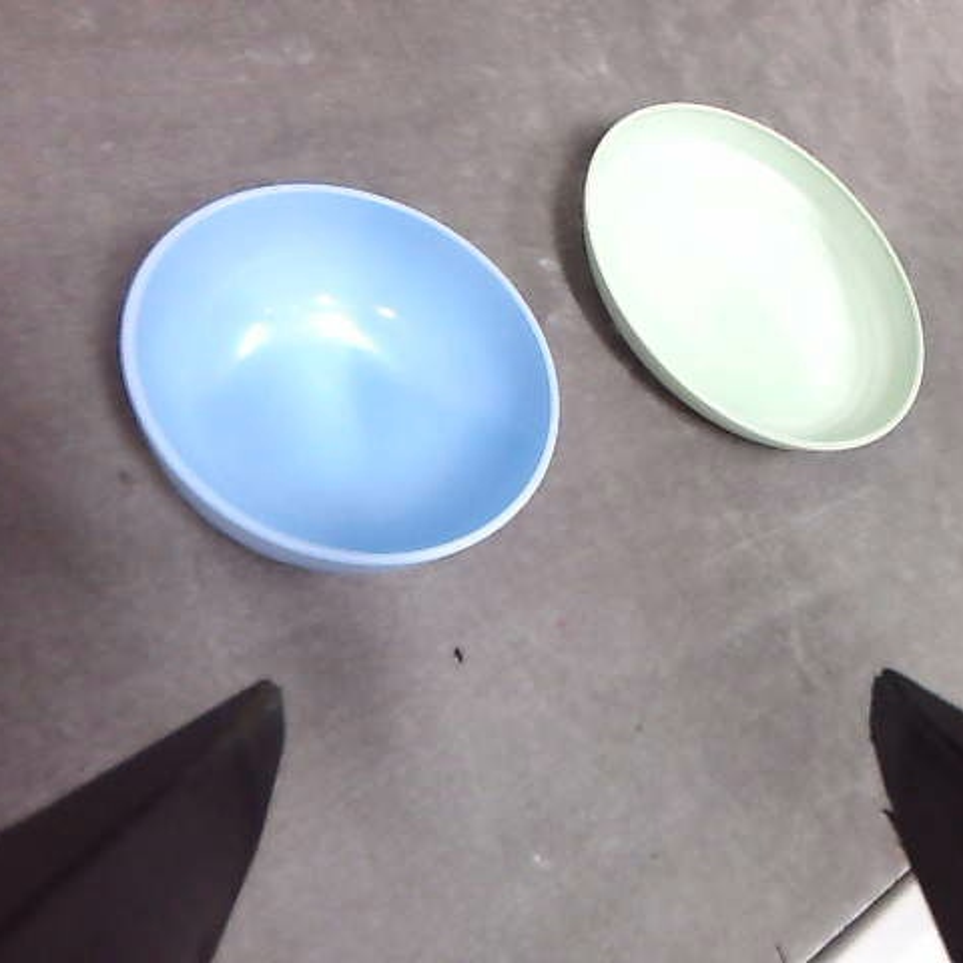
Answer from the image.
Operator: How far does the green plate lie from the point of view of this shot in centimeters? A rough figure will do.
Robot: 48 cm
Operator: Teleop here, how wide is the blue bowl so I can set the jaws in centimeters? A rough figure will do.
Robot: 14 cm
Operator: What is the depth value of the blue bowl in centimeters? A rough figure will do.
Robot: 33 cm
